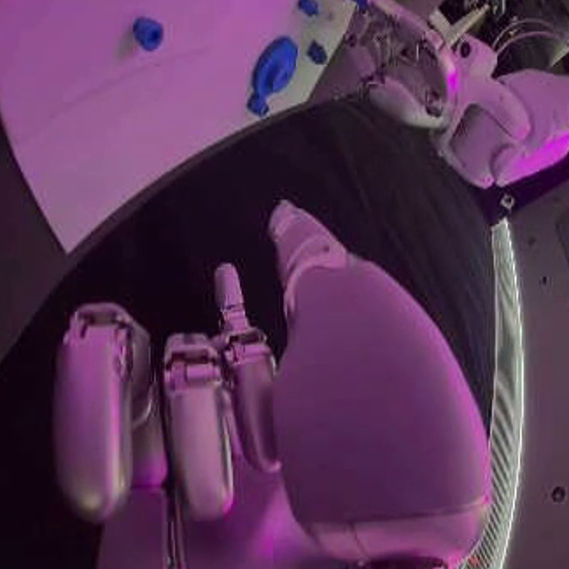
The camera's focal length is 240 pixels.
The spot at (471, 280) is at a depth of 114.8 centimetres.
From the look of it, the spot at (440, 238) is 108.1 centimetres from the camera.
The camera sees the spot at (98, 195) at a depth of 15.4 centimetres.
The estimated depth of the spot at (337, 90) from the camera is 44.6 centimetres.
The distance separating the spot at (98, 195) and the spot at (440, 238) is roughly 135.0 centimetres.
